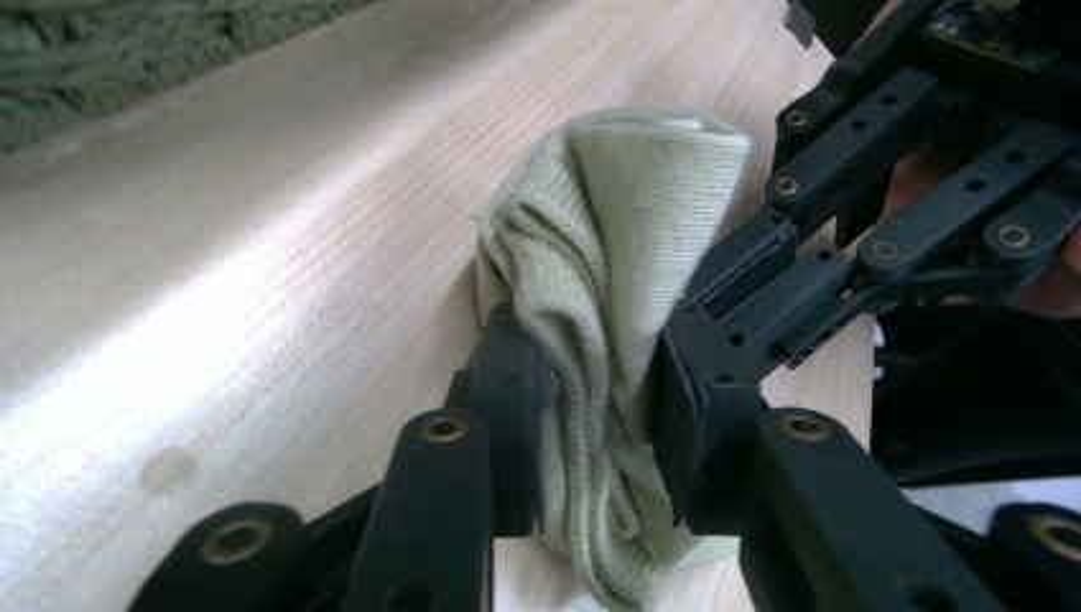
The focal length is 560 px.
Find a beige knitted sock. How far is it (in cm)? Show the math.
Position in the image: (602, 215)
Opposite edges: (566, 553), (624, 110)
Apparent span = √((624 - 566)² + (553 - 110)²) = 447 px
Actual span ≈ 7.2 cm
Distance = focal length · actual span / apparent span = 560 · 7.2 / 447 = 9.0 cm
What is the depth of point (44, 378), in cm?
7.3
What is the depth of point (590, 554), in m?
0.09
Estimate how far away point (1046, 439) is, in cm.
29.5
